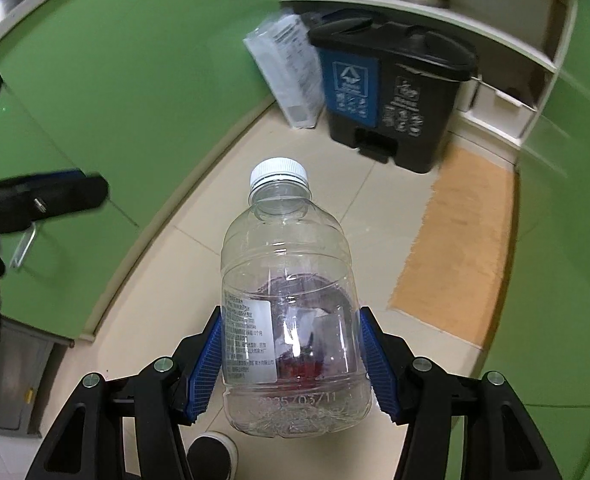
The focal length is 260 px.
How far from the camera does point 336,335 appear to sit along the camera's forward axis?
0.295 feet

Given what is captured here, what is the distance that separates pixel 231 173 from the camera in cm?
80.7

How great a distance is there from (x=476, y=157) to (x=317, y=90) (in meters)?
0.593

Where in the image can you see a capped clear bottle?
[290,300]

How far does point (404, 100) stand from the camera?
52.4cm

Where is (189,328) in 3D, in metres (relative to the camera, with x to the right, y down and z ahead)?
(-0.263, 0.218, 0.594)

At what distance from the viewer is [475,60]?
0.404 metres

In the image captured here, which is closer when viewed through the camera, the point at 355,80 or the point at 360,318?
the point at 360,318

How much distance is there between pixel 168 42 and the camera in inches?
17.62

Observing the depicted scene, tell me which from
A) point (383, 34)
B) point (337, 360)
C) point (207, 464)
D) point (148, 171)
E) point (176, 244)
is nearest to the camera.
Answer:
point (337, 360)

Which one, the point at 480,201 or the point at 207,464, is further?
the point at 480,201

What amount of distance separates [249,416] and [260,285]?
0.050 metres

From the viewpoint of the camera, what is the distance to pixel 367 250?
2.033ft

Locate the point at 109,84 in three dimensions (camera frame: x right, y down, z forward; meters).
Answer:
(-0.401, -0.343, 0.391)

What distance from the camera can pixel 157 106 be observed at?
1.765 ft

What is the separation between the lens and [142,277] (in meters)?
0.684

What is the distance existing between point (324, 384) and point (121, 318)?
781 millimetres

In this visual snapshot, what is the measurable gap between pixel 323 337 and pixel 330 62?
2.166ft
